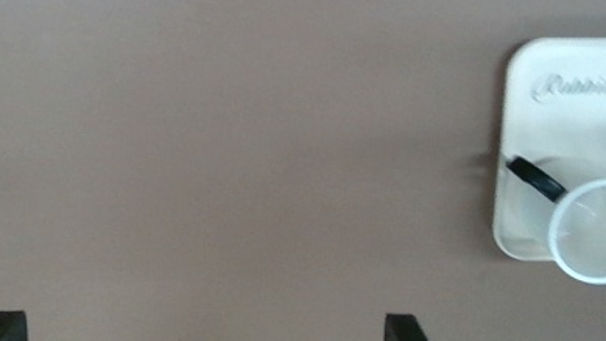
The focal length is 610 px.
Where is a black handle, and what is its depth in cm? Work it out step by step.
Location: (521, 167)
Edges: (512, 160), (561, 195)
Apparent span = sqrt((561 - 512)**2 + (195 - 160)**2) = 60 px
Actual span ~ 5.2 cm
Depth = focal length * actual span / apparent span = 610 * 5.2 / 60 = 52.9 cm
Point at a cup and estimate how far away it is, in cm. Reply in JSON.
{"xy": [600, 224], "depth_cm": 59.4}
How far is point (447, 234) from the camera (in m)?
0.610
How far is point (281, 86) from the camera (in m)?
0.581
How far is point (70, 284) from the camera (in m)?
0.627
